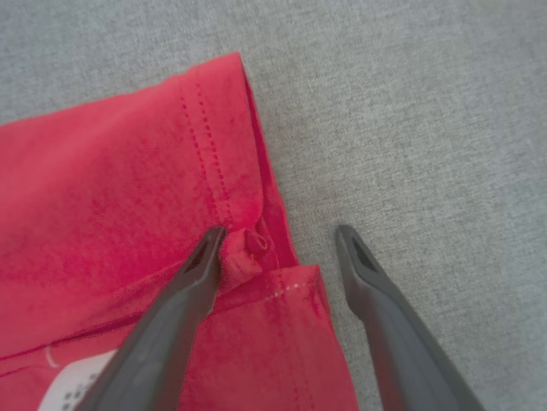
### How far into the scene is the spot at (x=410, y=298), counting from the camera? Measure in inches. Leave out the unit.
3.7

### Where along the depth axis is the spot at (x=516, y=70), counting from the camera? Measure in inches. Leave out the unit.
3.9

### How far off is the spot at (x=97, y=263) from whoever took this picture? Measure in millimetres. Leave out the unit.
99

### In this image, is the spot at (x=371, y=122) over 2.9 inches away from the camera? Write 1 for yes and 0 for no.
1

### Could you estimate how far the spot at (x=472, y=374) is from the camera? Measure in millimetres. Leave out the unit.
89

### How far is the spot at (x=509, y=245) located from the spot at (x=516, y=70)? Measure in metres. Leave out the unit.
0.066

